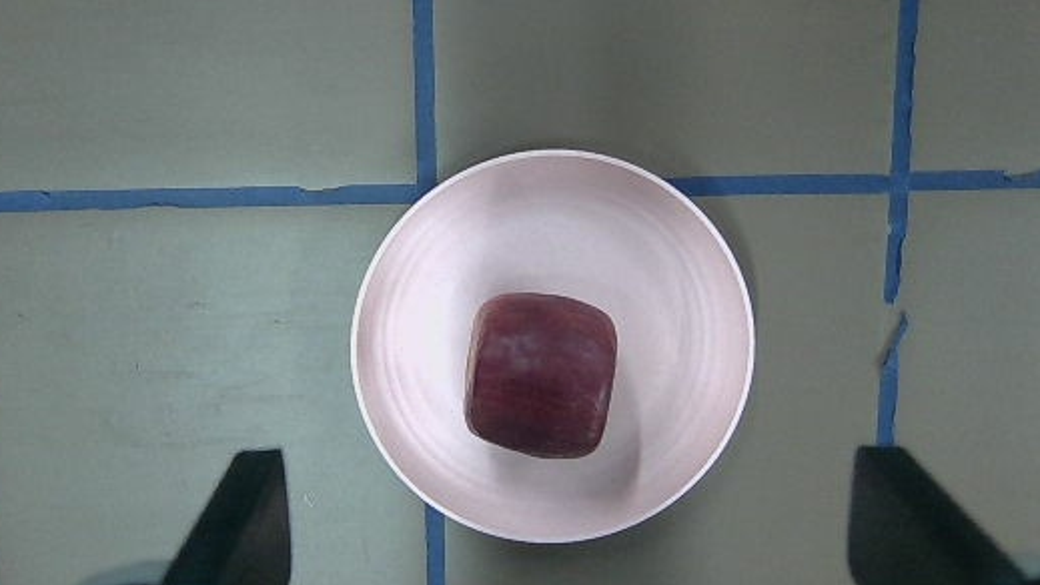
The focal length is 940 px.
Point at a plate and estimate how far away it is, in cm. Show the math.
Pixel: (592, 229)
Edge pixels: (351, 346), (754, 346)
Apparent span = 754 − 351 = 403 px
Real span ≈ 19.4 cm
Depth = focal length × real span / apparent span = 940 × 19.4 / 403 = 45.3 cm
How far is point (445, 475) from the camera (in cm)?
47.2
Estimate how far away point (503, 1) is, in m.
0.45
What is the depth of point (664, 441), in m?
0.48
